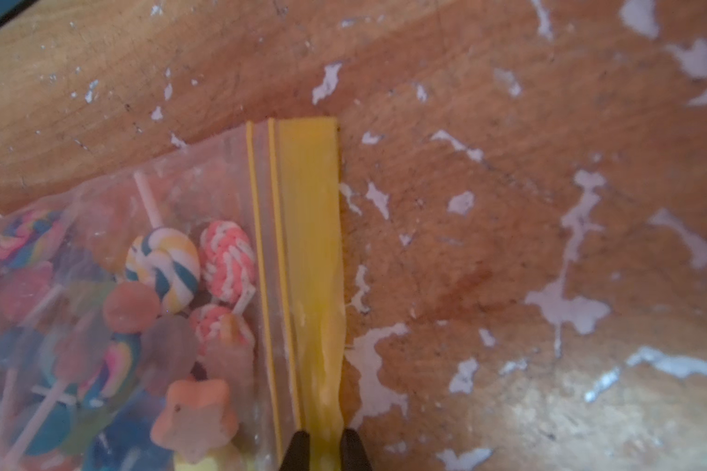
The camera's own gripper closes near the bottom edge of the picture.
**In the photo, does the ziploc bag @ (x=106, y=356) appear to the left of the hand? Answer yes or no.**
yes

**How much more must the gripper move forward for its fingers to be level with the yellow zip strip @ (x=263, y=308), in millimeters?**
About 20mm along the axis.

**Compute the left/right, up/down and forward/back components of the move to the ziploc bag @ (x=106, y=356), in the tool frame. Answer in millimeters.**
Move the gripper 67mm to the left, 21mm up and 13mm forward.

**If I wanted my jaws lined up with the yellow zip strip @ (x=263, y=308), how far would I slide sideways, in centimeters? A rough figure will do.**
Just about 2cm to the left.

